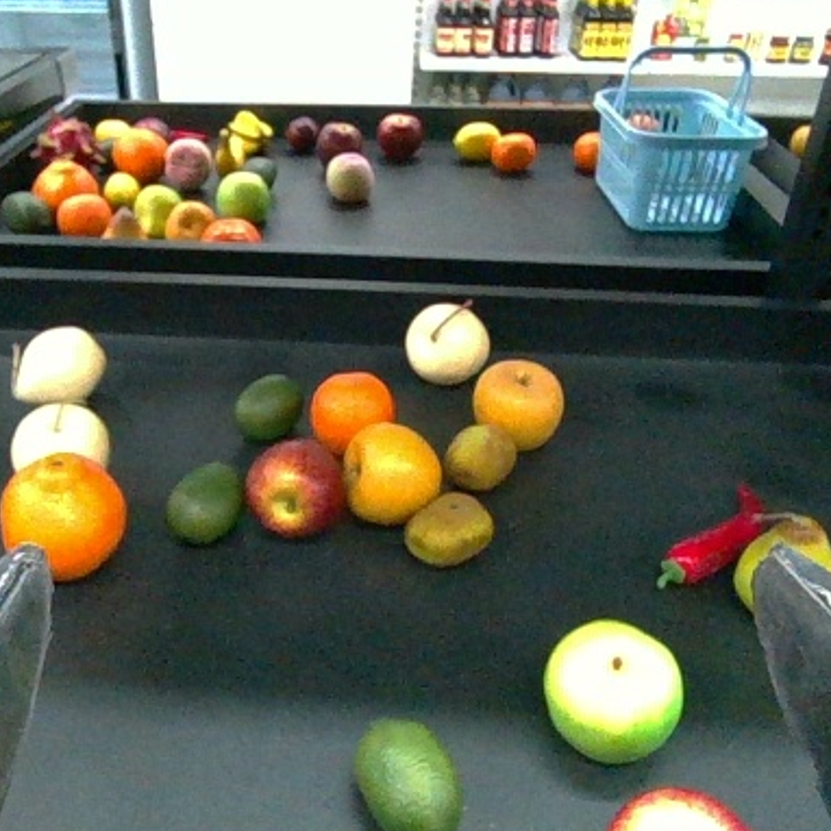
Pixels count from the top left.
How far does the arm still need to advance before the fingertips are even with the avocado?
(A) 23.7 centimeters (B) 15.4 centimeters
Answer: (A) 23.7 centimeters
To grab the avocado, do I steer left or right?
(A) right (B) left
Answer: (A) right
